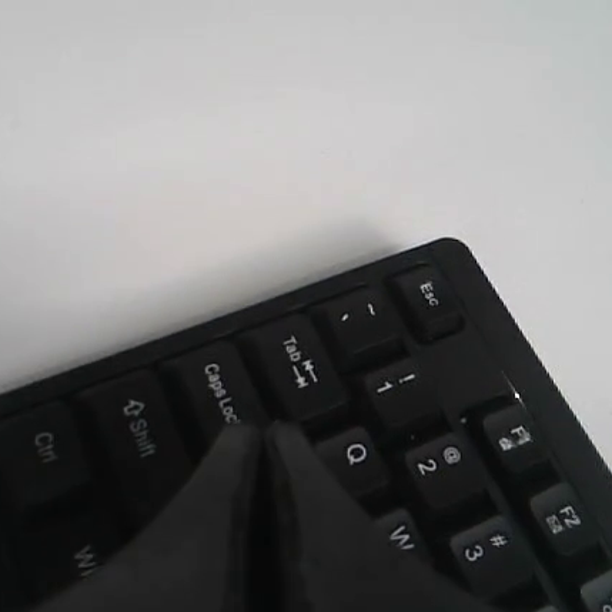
fingertips to the keyboard at (425, 471): 48mm
